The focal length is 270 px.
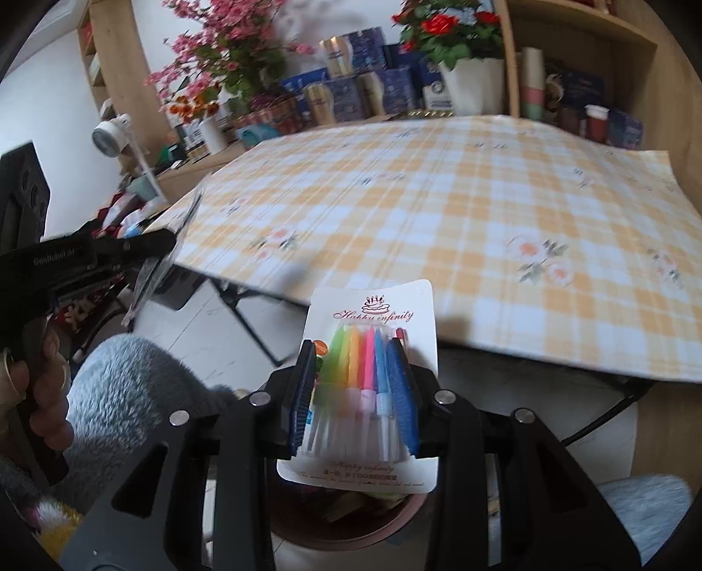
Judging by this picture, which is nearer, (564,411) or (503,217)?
(503,217)

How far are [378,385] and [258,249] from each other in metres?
0.24

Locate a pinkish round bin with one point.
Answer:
(351, 538)

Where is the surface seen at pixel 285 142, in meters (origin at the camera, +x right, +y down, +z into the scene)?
(-0.187, -0.392, 0.677)

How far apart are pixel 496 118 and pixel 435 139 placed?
0.21 m

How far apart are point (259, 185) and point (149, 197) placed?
64.11 inches

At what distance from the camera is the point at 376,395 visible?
4.50 inches

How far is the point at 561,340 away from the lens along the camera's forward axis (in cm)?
14.3

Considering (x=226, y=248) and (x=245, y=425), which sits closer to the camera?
(x=245, y=425)

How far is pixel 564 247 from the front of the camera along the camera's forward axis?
0.646 feet

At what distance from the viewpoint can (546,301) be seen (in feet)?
0.55

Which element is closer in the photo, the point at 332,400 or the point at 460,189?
the point at 332,400

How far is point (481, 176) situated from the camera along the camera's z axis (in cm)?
31.3

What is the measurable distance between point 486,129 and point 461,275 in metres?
0.45

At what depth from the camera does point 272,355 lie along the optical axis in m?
0.73

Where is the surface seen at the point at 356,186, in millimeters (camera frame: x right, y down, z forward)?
(6, -131, 358)

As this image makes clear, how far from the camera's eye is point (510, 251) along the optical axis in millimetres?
212

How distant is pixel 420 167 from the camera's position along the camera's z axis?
0.36m
